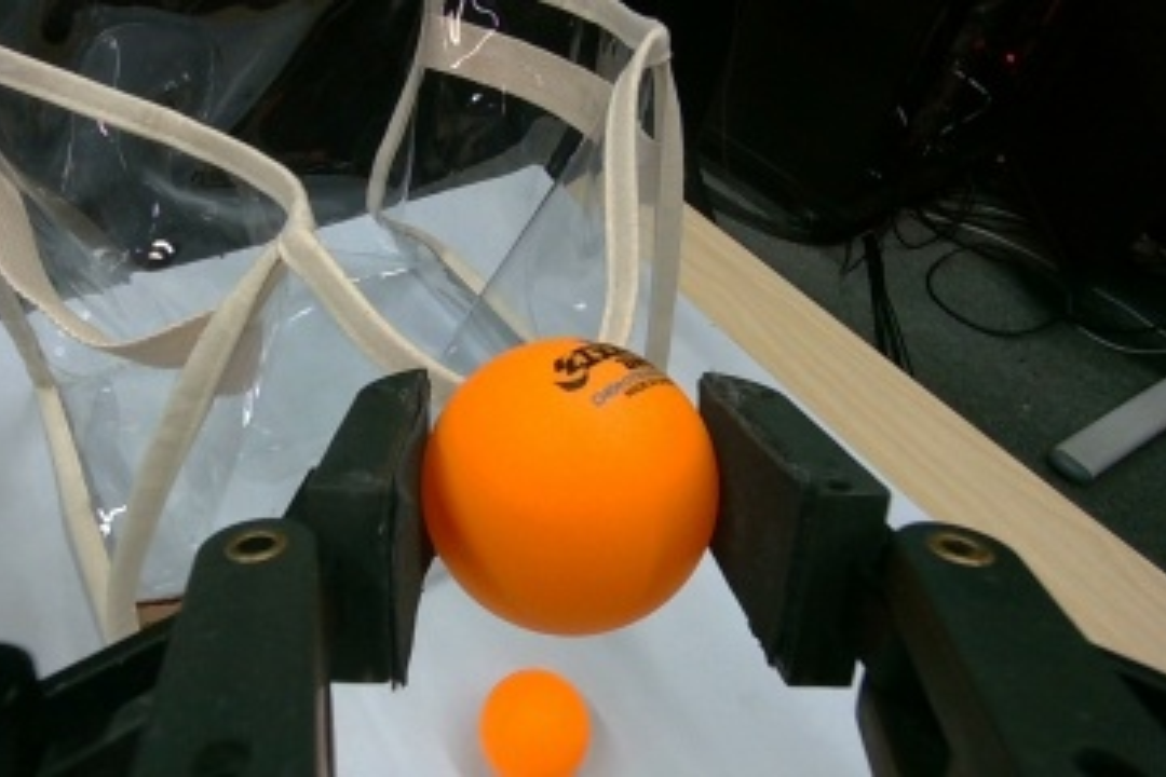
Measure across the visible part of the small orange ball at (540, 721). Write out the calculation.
Physical span ≈ 3.9 cm
Endpoints: (480, 721), (591, 721)
Span in pixels = 591 - 480 = 111 px
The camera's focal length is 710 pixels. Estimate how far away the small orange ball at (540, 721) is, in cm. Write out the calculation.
Distance from the camera = focal length · physical span / span in pixels = 710 · 3.9 / 111 = 24.9 cm
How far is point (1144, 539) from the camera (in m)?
1.091
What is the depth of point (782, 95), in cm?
149.5
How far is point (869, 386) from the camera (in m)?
0.433
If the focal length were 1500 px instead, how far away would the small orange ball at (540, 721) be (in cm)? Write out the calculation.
Distance from the camera = focal length · physical span / span in pixels = 1500 · 3.9 / 111 = 52.7 cm
